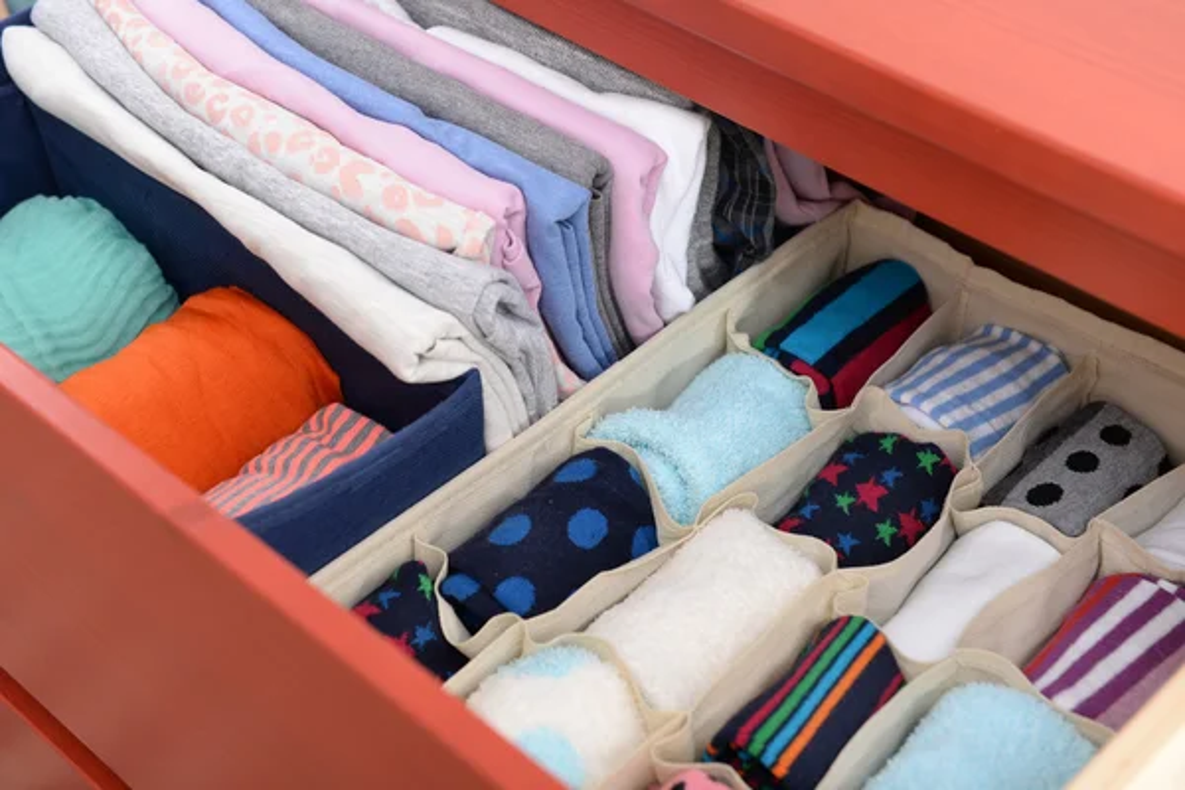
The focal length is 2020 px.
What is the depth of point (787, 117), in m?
0.788
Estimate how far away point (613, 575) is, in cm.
84.0
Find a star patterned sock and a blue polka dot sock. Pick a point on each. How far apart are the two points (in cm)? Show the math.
Star patterned sock: pixel (873, 498), depth: about 88.7 cm
Blue polka dot sock: pixel (553, 542), depth: about 85.4 cm
Gap in the image plane: about 14.1 cm
Depth gap = 88.7 - 85.4 = 3.3 cm
Total distance = sqrt(gap in the image plane^2 + depth gap^2) = sqrt(14.1^2 + 3.3^2) = 14.5 cm
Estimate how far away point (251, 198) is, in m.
0.896
